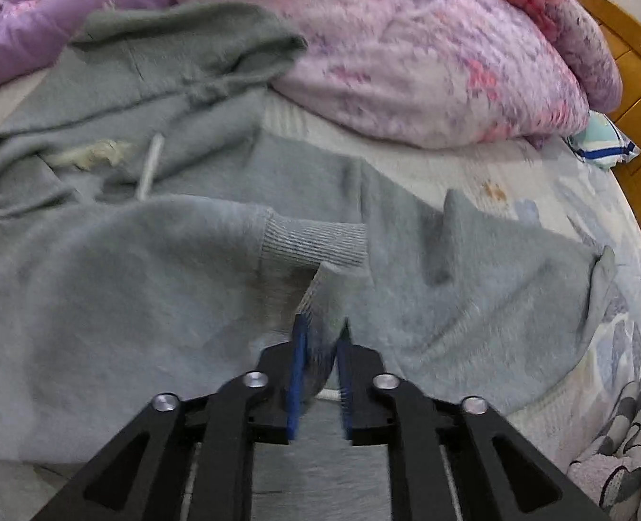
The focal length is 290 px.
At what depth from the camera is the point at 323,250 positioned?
14.0 centimetres

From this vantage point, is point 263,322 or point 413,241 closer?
point 263,322

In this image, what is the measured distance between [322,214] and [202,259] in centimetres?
8.5

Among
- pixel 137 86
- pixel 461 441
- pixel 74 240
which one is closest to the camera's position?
pixel 461 441

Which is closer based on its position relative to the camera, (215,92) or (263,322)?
(263,322)

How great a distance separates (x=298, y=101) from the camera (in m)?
0.232

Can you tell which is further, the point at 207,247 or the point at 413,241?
the point at 413,241

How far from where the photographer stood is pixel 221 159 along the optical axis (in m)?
0.183

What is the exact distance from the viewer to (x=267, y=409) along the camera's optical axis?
0.068m

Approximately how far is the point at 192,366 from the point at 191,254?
0.182ft

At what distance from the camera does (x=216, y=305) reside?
141 millimetres

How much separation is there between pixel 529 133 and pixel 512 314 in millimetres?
243

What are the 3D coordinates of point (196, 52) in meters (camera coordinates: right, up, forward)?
(-0.120, 0.197, 0.206)

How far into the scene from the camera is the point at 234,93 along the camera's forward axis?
0.210 meters

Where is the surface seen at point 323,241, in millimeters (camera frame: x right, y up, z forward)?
(2, 9, 141)

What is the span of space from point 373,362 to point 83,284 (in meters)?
0.144

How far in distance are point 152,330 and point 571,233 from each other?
1.585ft

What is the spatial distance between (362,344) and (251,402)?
0.339 ft

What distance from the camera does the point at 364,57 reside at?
0.707 feet

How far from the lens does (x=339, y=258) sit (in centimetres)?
14.3

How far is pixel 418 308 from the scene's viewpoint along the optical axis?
18.2cm

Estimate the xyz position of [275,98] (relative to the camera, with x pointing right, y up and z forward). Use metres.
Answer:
(-0.041, 0.144, 0.230)

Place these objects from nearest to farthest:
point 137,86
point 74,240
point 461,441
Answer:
1. point 461,441
2. point 74,240
3. point 137,86
